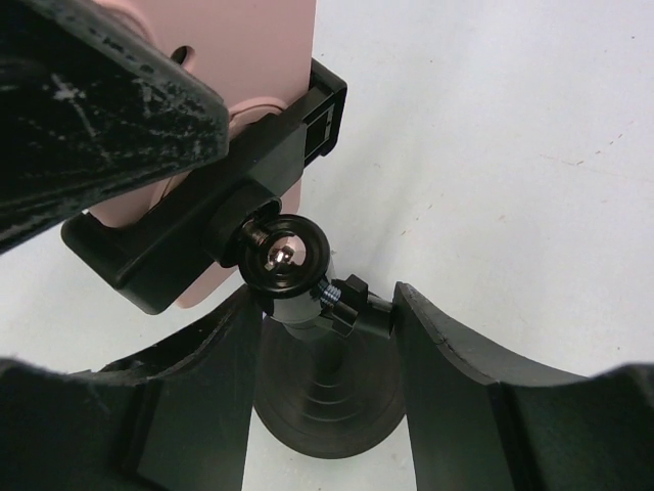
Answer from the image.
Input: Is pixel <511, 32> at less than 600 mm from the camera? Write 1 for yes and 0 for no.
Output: 1
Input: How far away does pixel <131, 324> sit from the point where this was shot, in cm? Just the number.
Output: 29.7
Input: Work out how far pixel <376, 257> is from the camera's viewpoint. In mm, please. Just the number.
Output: 305
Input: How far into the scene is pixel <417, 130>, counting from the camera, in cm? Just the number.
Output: 35.3
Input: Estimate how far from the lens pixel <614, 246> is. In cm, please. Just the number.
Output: 29.4
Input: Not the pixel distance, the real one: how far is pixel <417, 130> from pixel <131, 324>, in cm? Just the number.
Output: 28.3
